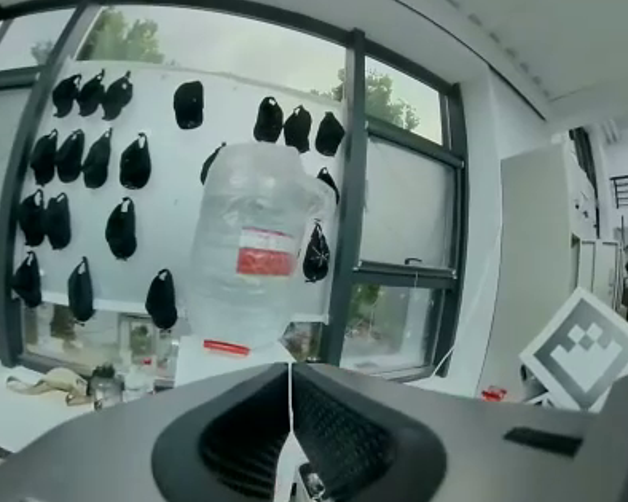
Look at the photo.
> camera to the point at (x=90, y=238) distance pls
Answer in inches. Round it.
Somewhere near 32 inches.
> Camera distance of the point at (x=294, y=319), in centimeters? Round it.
Roughly 119 centimeters.
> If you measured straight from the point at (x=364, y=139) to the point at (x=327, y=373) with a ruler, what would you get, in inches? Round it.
My estimate is 52 inches.
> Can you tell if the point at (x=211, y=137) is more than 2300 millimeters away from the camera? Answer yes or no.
No.
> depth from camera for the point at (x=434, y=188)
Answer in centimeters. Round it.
Close to 148 centimeters.
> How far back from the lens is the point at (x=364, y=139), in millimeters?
About 1220 millimeters from the camera.
